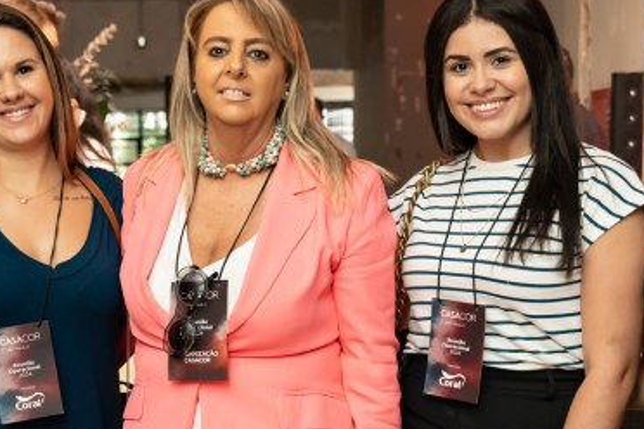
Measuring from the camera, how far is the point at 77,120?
266 centimetres

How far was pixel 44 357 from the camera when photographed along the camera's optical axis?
2.25 metres

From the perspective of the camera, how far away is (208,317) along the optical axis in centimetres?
212

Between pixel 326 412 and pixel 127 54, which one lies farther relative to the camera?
pixel 127 54

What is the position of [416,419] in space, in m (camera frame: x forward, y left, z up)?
(2.18, -0.15, -0.33)

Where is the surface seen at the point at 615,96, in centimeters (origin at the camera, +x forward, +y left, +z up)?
(572, -117, 47)

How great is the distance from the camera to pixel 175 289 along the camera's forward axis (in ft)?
7.07

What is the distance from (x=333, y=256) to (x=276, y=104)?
0.29 m

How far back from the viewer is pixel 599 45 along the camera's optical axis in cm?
683

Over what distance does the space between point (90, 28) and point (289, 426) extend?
41.0 ft

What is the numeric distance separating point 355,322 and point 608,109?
446 centimetres

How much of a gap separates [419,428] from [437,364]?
0.39ft

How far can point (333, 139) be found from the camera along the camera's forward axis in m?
2.30

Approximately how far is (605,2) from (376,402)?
4924 mm

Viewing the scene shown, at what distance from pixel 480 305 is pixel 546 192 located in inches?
7.6

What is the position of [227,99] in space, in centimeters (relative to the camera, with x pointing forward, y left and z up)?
(221, 15, 18)

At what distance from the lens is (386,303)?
85.5 inches

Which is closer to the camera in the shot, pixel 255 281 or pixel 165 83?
pixel 255 281

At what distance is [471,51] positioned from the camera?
215 cm

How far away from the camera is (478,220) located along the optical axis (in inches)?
85.0
